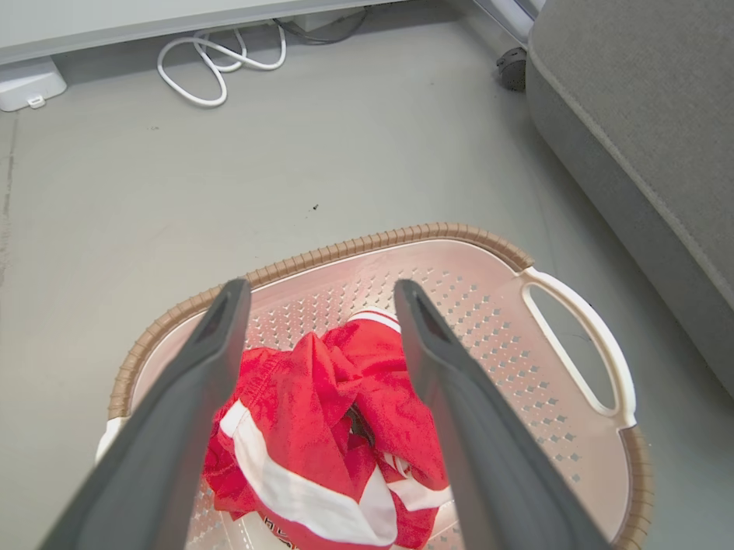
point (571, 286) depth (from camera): 46cm.
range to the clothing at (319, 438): 21cm.
